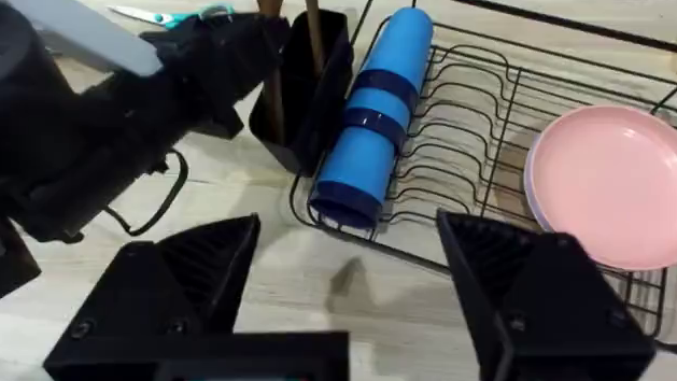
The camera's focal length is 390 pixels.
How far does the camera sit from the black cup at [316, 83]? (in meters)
Depth: 0.402 m.
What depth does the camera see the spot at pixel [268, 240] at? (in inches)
Close to 18.5 in.
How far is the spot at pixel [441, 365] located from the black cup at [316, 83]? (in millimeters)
About 323 mm apart.
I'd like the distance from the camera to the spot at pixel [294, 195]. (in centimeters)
Depth: 48.7 cm.
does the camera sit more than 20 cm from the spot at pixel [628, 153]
yep
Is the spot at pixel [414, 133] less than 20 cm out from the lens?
nope
